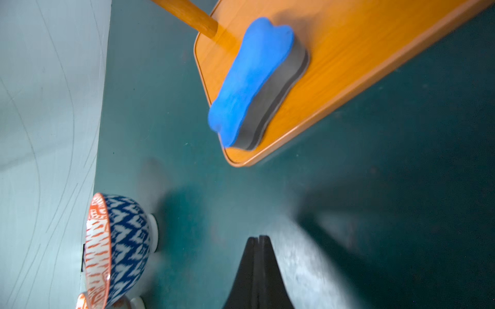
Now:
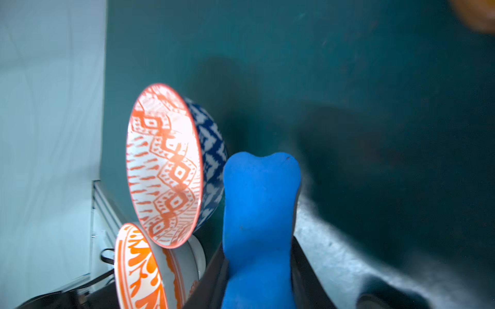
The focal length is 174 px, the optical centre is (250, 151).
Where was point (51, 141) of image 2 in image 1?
[50, 212]
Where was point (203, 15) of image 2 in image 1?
[147, 126]
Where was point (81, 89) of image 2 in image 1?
[78, 166]
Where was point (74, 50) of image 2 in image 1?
[74, 138]
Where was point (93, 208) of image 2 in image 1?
[82, 268]
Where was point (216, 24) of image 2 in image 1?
[153, 134]
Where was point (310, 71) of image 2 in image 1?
[190, 175]
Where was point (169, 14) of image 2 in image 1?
[132, 119]
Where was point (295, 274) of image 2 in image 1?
on the gripper
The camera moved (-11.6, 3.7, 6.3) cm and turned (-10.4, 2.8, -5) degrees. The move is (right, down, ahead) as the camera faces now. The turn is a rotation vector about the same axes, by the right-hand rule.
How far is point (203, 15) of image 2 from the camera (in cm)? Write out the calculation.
In image 1: (147, 126)
Lens distortion: small, but non-square pixels can throw off triangulation
Estimated depth ≈ 18.4 cm
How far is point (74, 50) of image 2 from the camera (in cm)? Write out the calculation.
In image 1: (74, 138)
Lens distortion: small, but non-square pixels can throw off triangulation
Estimated depth ≈ 34.0 cm
